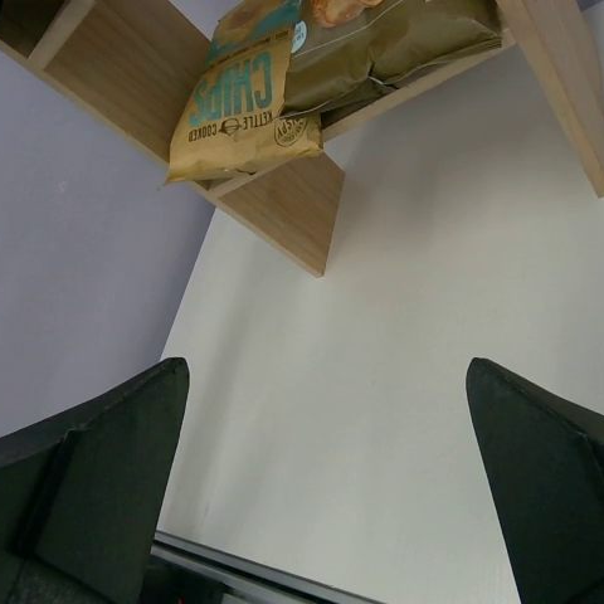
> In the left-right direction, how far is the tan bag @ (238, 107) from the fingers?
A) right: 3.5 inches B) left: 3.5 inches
B)
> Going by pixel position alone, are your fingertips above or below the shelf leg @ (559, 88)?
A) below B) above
A)
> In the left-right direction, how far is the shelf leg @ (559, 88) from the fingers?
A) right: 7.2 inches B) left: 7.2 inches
A)
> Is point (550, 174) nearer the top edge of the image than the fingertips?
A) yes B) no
A)
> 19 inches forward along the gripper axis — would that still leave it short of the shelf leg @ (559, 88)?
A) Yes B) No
B)
